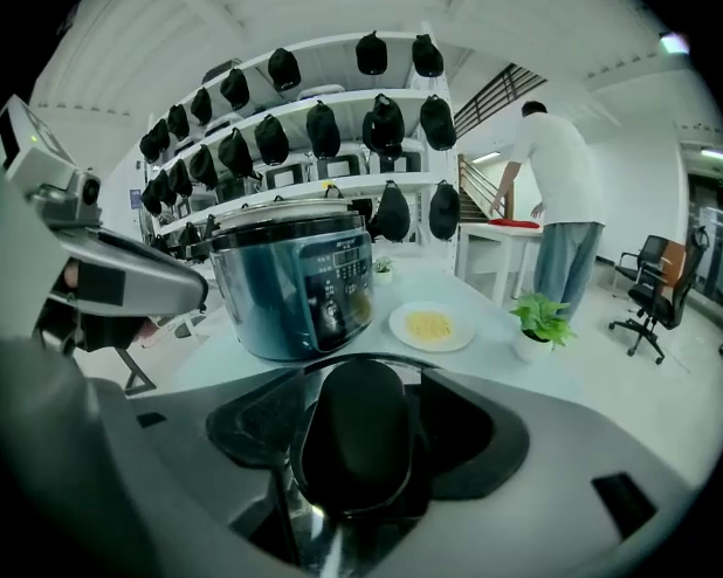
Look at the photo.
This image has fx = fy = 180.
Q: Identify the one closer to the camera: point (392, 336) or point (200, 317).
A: Point (392, 336).
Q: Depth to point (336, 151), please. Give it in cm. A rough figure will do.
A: 66 cm.
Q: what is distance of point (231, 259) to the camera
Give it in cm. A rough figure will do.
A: 16 cm.
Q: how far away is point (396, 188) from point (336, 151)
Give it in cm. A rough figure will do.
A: 32 cm.
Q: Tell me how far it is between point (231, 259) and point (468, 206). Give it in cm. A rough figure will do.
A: 497 cm.
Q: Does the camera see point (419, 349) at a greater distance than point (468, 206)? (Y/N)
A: N.
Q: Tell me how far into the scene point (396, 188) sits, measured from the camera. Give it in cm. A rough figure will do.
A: 67 cm.
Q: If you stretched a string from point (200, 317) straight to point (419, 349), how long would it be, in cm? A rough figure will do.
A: 188 cm.
